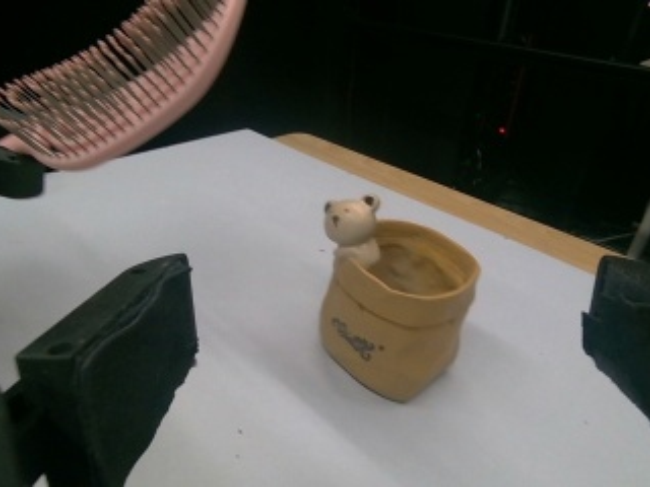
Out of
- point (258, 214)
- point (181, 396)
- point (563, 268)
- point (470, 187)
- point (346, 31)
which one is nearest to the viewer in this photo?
point (181, 396)

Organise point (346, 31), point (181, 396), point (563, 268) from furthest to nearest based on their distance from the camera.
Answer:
point (346, 31) > point (563, 268) > point (181, 396)

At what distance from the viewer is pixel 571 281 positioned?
0.352 meters

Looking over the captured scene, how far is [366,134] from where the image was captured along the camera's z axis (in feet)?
4.996

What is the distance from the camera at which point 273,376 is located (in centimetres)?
25.8

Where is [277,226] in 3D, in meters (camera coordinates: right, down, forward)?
(-0.043, -0.016, 0.408)

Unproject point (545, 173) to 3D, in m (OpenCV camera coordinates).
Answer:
(0.874, -0.278, 1.695)

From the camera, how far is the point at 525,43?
1719 mm

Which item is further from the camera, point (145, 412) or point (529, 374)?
point (529, 374)

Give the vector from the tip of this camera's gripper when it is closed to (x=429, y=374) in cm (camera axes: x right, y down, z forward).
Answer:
(4.2, 6.3, 12.5)

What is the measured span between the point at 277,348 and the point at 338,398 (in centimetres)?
5.3

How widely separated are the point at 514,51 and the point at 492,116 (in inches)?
33.92

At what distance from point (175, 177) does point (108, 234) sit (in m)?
0.121

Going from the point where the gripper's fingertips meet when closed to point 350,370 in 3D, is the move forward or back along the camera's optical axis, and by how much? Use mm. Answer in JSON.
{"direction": "forward", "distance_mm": 142}

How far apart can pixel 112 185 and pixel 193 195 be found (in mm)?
87

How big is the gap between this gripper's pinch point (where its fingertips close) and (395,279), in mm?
172

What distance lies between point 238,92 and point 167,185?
3.179 ft

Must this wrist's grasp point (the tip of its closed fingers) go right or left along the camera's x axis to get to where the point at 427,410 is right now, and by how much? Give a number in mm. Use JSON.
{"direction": "right", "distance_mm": 41}

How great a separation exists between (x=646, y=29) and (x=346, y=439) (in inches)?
58.91

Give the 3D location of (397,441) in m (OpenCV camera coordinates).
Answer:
(0.037, 0.102, 0.223)

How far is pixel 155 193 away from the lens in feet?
1.479

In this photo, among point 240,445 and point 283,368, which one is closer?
point 240,445

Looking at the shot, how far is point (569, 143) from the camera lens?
153.2 cm

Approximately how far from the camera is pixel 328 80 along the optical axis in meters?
1.385

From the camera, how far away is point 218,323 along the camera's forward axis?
295 millimetres

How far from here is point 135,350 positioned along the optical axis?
0.232ft

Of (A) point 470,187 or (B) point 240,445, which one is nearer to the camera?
(B) point 240,445
